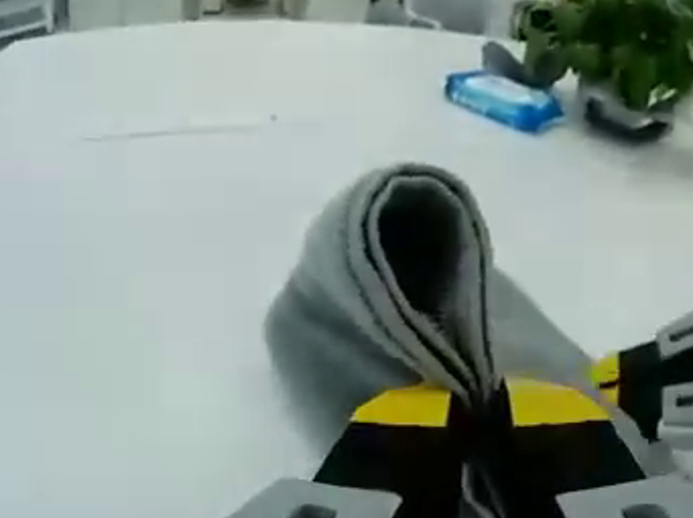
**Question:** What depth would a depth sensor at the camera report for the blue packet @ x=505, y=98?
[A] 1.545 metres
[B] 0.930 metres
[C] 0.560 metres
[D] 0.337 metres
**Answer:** C

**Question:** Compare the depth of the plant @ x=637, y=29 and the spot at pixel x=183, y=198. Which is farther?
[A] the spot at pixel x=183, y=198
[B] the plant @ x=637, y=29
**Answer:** B

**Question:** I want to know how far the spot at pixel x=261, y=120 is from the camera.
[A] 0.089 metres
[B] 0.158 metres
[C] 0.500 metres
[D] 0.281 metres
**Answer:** C

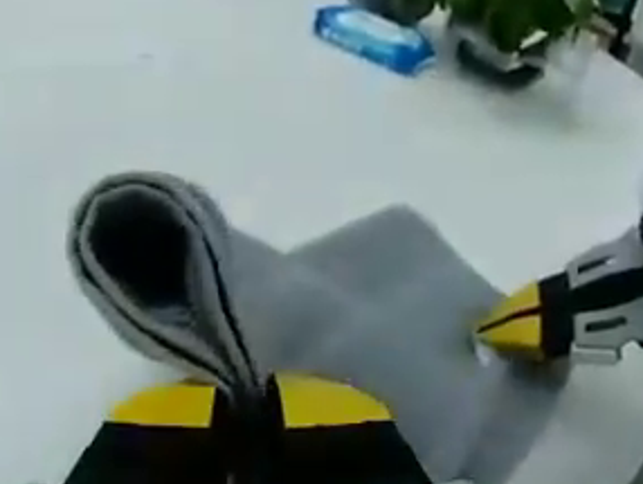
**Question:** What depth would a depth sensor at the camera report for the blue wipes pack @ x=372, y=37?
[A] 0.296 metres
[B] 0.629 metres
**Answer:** B

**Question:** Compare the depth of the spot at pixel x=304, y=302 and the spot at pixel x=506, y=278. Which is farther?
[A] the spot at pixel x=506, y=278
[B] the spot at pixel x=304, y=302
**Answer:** A

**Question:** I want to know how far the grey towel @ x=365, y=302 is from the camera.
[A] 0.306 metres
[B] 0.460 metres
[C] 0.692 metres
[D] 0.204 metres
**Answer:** A

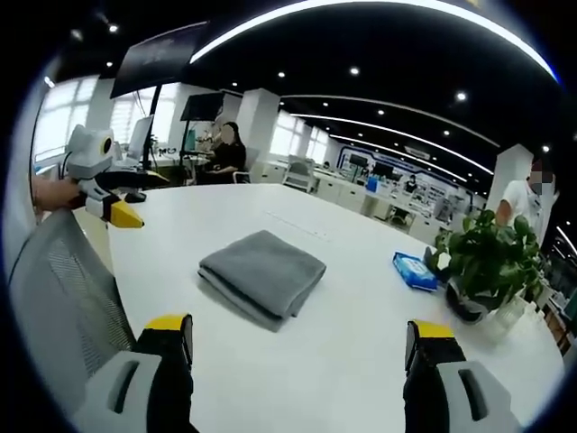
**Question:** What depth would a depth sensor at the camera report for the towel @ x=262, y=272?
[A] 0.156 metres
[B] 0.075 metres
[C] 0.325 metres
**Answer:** C

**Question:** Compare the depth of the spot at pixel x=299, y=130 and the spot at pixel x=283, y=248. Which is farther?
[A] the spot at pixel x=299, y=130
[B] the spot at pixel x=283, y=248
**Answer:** A

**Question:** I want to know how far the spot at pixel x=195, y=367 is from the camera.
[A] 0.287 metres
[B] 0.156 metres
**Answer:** B

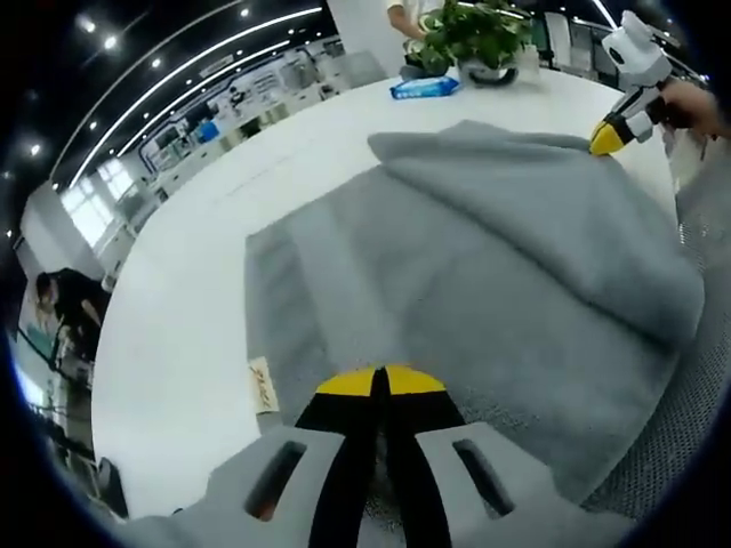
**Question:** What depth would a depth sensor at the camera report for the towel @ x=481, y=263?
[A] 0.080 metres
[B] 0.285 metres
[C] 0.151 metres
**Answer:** C

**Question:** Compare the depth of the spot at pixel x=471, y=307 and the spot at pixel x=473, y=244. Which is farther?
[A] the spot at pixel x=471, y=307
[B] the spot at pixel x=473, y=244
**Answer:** B

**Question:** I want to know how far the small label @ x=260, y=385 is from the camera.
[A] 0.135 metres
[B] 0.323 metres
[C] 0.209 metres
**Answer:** A

